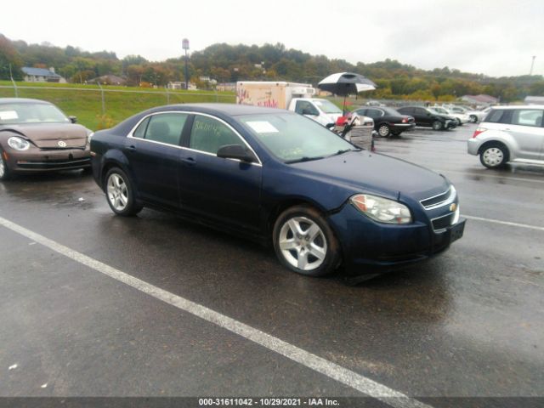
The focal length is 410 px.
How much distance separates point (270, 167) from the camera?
3998 millimetres

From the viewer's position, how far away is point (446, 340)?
2.91m

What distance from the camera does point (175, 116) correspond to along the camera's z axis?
16.5 ft

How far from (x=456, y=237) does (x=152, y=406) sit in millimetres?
2959

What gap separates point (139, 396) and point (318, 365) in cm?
108

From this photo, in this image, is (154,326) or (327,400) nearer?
(327,400)

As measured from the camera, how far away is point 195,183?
4598 mm

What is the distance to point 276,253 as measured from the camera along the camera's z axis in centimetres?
407

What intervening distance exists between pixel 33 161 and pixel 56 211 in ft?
7.53

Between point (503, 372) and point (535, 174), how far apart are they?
29.4ft

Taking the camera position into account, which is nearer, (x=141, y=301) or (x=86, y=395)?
(x=86, y=395)

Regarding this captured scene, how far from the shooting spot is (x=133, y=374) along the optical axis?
252 cm

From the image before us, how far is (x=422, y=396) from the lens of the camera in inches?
93.0

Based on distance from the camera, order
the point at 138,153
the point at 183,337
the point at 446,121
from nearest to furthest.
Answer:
1. the point at 183,337
2. the point at 138,153
3. the point at 446,121

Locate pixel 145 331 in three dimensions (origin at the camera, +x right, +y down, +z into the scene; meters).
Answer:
(-0.91, 0.92, 2.98)

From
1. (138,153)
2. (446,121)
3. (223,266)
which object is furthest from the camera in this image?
(446,121)

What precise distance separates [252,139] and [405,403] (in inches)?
109

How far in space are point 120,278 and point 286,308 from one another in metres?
1.63

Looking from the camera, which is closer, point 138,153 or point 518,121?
point 138,153

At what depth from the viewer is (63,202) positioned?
6.50 m

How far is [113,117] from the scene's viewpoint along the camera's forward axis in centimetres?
2778

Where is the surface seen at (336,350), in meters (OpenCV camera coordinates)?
(0.43, 0.99, 2.77)

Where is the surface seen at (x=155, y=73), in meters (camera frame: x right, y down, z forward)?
(-19.90, -22.22, 70.12)
